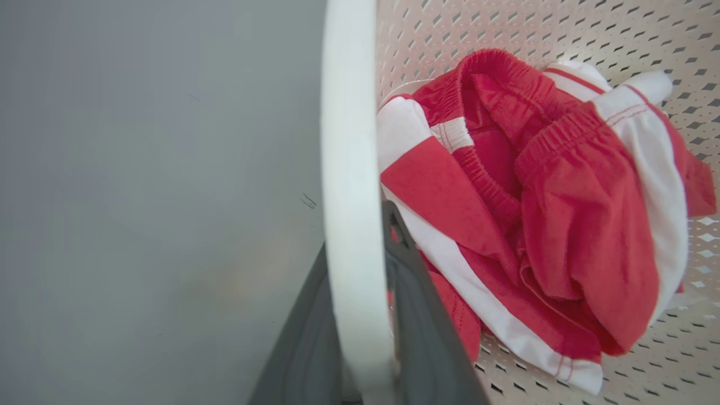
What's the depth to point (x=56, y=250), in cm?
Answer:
22.4 centimetres
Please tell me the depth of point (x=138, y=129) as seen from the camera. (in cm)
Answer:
22.7 centimetres
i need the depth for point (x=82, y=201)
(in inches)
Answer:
8.8 inches
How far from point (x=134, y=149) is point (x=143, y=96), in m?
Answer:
0.046 metres
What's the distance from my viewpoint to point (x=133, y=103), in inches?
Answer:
8.9 inches
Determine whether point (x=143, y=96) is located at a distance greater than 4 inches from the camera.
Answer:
yes
